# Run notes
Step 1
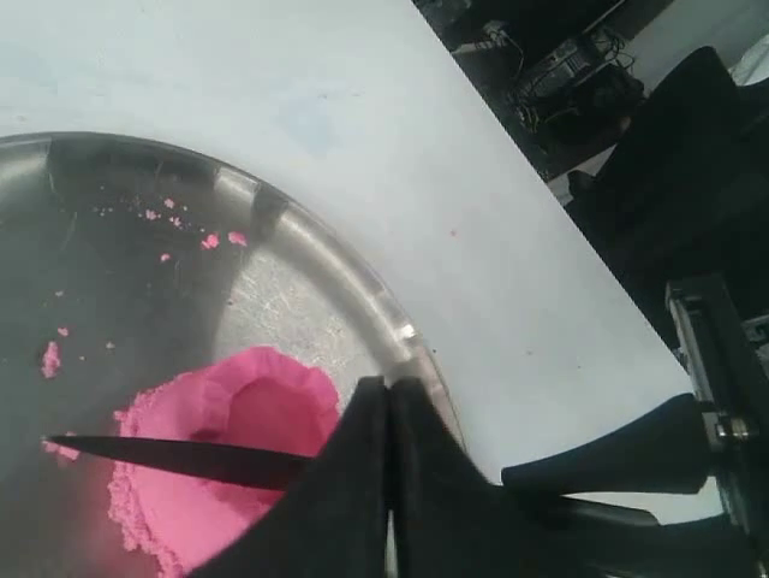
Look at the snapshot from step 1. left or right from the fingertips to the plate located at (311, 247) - left
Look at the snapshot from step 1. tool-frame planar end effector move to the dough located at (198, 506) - left: 56 mm, down: 57 mm
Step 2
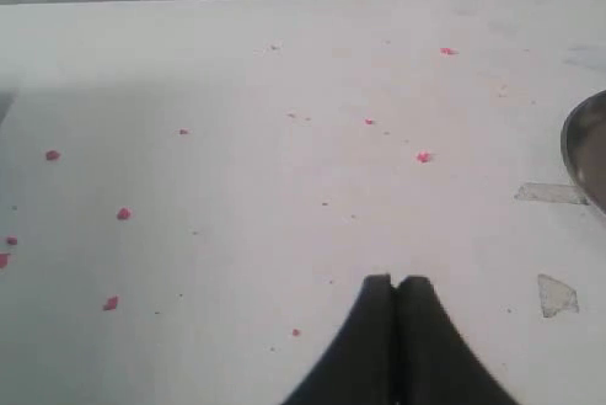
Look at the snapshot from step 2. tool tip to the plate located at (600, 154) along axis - 298 mm
